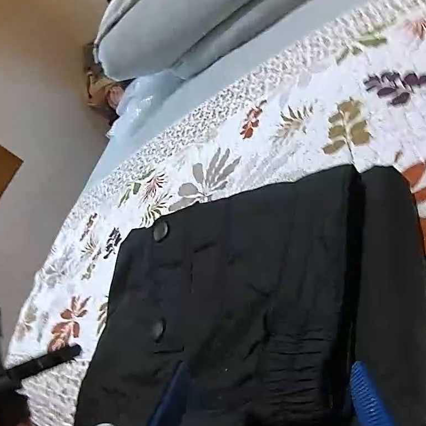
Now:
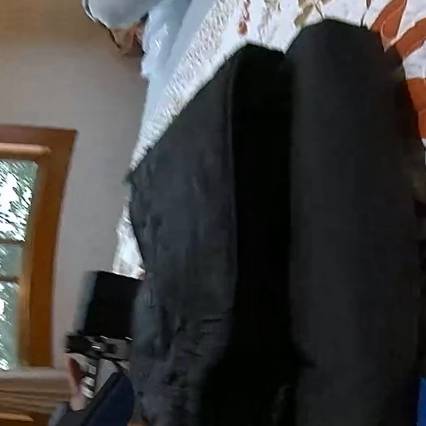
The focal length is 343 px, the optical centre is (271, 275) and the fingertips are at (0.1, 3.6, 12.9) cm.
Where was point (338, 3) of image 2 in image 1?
[369, 149]
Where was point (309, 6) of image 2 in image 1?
[340, 142]
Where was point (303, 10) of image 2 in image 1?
[333, 142]
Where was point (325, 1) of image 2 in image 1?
[357, 143]
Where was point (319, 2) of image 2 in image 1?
[351, 142]
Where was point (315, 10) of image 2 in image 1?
[346, 147]
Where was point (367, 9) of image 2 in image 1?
[394, 162]
